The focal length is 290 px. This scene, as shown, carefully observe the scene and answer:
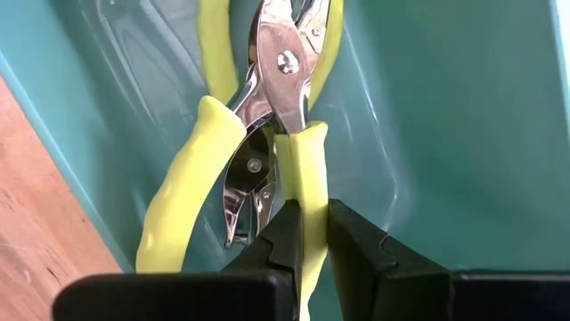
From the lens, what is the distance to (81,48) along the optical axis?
0.369 feet

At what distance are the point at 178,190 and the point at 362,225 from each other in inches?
2.10

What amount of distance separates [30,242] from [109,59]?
0.081 meters

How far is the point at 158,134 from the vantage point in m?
0.131

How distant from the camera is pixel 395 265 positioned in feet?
0.199

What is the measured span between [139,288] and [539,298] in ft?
0.165

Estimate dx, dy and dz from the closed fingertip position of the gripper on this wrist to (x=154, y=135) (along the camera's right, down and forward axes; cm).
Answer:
(-7.3, -3.1, 2.2)

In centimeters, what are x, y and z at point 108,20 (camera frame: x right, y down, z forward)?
(-7.7, -5.9, 12.0)

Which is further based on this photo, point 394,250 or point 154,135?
point 154,135

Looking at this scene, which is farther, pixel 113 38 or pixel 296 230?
pixel 113 38

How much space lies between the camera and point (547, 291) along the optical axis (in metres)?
0.036

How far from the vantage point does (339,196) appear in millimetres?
163

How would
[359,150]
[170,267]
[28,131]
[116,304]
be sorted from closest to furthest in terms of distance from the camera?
[116,304] → [170,267] → [28,131] → [359,150]

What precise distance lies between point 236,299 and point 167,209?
56 millimetres

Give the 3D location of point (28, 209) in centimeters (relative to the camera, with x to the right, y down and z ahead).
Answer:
(-10.6, 1.9, 11.6)

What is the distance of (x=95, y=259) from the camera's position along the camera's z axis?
0.413ft

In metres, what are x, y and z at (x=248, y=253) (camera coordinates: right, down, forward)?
(-0.010, 0.021, 0.066)

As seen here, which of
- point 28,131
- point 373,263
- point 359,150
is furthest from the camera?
point 359,150

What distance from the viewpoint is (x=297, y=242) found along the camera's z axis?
2.86 inches

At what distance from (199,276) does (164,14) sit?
129 mm

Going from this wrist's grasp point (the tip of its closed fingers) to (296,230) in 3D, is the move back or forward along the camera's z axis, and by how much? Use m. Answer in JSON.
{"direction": "back", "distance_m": 0.031}

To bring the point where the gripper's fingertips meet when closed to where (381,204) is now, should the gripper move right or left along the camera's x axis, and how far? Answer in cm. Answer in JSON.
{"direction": "right", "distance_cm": 4.2}

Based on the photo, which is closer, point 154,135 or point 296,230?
point 296,230

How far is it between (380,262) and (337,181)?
100 millimetres

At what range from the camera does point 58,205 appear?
0.392ft

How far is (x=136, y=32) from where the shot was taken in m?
0.125

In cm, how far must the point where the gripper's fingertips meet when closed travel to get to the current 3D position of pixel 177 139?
7.4
